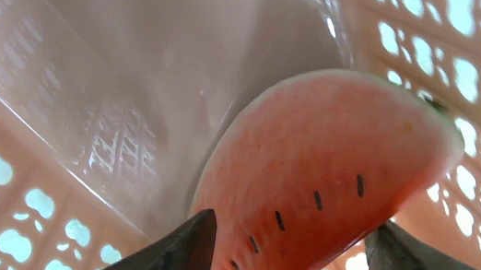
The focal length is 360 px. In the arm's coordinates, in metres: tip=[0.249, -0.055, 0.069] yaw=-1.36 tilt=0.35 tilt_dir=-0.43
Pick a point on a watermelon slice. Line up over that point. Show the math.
Watermelon slice: pixel (323, 156)
Spot straight below the gripper: (290, 220)
Offset right in the picture ≈ 0.010 m
Offset up in the picture ≈ 0.037 m
Picture right, in the arm's axes = (cos(yaw), sin(yaw)) = (cos(-1.36), sin(-1.36)) = (0.209, -0.978)
Picture up, in the arm's axes = (-sin(yaw), cos(yaw)) = (0.978, 0.209)
Move = offset right * picture right + offset up * picture up = 0.010 * (0.209, -0.978) + 0.037 * (0.978, 0.209) = (0.038, -0.002) m
Target = tip + move = (0.249, -0.055) + (0.038, -0.002) = (0.287, -0.057) m
Distance to move = sqrt(0.038^2 + (-0.002)^2) = 0.038 m
Lined up before moving (within 0.02 m)? 0.038 >= 0.02, so no
